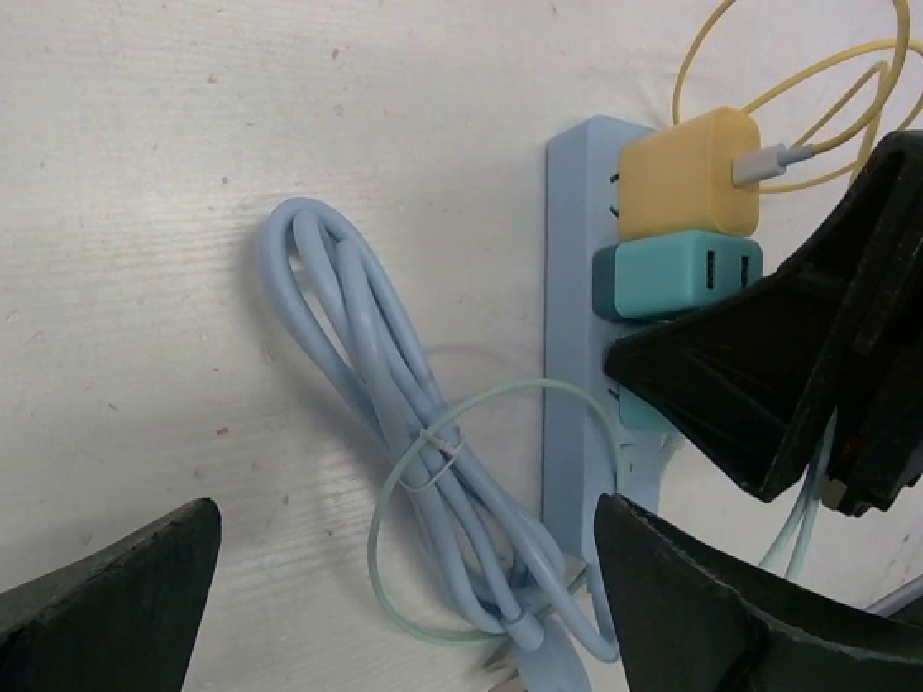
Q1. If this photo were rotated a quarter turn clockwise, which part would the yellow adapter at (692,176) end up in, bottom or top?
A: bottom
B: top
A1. A: bottom

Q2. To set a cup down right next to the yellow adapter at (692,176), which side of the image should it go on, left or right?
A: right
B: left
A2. A: right

